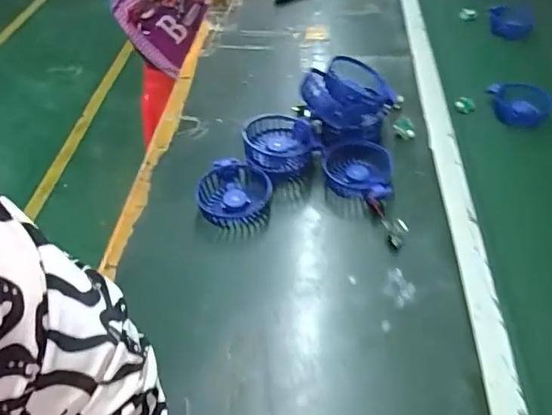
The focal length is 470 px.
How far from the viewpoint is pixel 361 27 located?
901 millimetres

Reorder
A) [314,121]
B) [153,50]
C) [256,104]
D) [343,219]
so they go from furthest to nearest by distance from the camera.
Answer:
[153,50] > [256,104] > [314,121] > [343,219]

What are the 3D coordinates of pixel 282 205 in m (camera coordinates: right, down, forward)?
(0.009, -0.002, 0.604)

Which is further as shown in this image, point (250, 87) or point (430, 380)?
point (250, 87)

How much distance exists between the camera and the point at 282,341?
46.5 centimetres

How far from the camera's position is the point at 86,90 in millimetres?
2029

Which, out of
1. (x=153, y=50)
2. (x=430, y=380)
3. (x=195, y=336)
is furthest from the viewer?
(x=153, y=50)

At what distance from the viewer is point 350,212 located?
0.594m

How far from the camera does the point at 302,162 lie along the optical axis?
1.953 ft

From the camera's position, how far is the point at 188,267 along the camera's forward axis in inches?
21.51

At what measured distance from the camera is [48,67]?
201.3 cm

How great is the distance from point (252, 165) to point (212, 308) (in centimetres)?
18.7

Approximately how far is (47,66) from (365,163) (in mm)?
1812

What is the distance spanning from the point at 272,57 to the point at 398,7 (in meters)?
0.304

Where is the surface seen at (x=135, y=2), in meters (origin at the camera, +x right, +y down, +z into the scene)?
(-0.300, -0.442, 1.056)

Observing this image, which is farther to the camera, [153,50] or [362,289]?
[153,50]

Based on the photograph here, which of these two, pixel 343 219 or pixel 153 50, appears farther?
pixel 153 50

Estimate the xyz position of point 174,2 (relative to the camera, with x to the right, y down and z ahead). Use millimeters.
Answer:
(-219, -450, 1066)

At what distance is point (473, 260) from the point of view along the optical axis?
20.69 inches

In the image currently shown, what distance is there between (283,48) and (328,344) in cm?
56.2

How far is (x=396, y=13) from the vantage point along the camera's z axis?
0.913 metres

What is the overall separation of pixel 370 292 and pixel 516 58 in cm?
64.2

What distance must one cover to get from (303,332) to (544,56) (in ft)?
2.363
